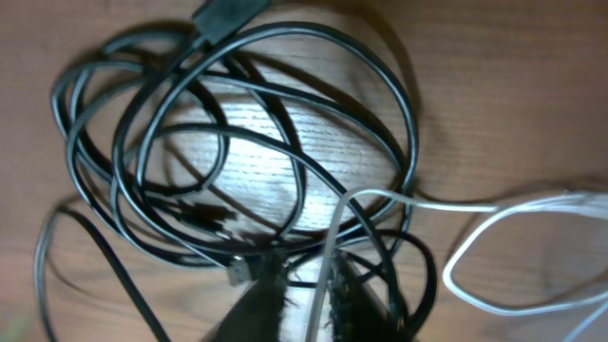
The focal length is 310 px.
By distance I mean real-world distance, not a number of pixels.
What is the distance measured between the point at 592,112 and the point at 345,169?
11.0 cm

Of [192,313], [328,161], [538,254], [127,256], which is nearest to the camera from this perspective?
[328,161]

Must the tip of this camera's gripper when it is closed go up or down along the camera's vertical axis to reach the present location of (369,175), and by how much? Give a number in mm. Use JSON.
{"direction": "up", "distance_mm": 32}

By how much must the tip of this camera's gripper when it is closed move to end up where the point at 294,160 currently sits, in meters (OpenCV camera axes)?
(-0.003, -0.040, 0.060)

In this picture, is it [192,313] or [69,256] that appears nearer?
[69,256]

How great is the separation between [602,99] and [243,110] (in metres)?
0.15

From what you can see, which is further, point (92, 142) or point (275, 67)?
point (92, 142)

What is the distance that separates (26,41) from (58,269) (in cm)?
16.9

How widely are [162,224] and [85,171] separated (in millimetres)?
53

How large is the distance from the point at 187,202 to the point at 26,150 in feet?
0.30

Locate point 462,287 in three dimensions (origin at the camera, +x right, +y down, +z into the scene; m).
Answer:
(0.106, 0.077, 0.201)

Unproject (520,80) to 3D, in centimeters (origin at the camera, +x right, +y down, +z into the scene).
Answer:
(9.2, -3.8, 12.8)

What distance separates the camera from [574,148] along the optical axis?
0.467ft

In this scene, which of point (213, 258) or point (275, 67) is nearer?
point (275, 67)

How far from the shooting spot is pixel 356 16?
120 millimetres

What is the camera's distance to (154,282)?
225 mm

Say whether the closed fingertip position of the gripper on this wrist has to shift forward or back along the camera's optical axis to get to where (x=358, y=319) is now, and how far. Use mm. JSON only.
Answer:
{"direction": "back", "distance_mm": 34}

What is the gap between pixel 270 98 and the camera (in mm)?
141

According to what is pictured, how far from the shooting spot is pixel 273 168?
162 millimetres

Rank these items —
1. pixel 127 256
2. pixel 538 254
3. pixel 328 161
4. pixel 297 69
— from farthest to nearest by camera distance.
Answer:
1. pixel 127 256
2. pixel 538 254
3. pixel 328 161
4. pixel 297 69

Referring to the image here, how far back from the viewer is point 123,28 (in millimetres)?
129

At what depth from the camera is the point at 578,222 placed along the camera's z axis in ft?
0.54

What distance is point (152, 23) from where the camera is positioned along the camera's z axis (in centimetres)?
12.7

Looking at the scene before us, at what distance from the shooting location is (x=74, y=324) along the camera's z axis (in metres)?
0.27

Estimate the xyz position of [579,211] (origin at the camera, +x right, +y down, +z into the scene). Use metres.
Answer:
(0.147, 0.022, 0.161)

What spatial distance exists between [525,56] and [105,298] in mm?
310

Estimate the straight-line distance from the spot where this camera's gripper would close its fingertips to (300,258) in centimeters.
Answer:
9.5
